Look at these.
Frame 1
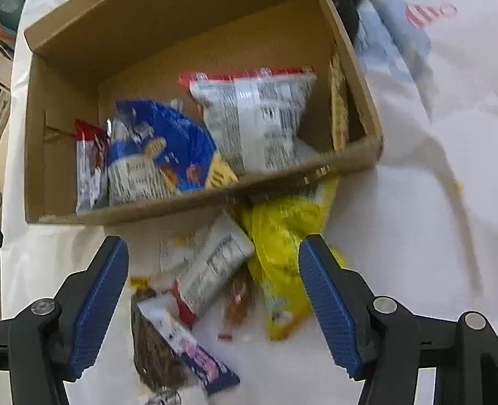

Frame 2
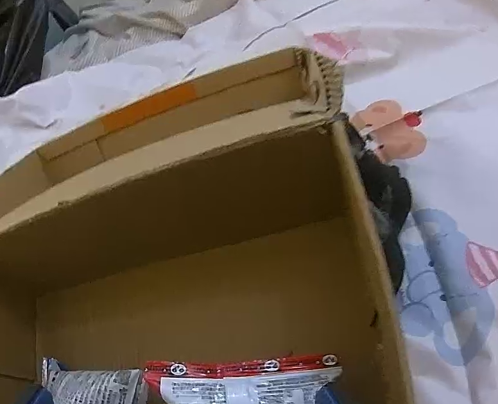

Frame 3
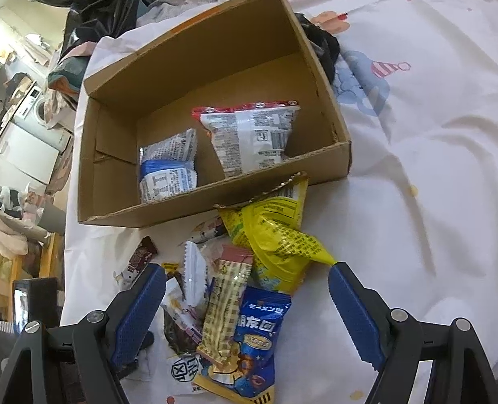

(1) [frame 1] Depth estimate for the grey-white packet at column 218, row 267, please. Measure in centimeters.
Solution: Around 22 centimeters
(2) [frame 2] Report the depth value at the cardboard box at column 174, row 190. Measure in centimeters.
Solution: Around 22 centimeters
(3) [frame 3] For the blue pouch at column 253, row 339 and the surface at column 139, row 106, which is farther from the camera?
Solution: The surface at column 139, row 106
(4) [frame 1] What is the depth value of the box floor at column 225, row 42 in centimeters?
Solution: Around 29 centimeters
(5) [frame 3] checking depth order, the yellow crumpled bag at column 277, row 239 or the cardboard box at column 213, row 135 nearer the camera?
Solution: The yellow crumpled bag
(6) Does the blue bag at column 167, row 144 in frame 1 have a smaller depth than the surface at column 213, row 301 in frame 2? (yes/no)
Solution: Yes
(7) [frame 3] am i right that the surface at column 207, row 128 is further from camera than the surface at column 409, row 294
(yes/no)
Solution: Yes
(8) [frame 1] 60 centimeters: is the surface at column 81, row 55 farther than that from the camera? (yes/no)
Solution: No
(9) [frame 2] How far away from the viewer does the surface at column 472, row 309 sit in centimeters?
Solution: Around 22 centimeters
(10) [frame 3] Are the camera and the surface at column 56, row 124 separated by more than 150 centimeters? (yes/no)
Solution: No
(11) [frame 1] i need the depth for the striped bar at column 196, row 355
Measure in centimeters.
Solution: Around 21 centimeters
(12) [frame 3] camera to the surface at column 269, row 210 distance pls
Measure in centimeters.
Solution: Around 17 centimeters
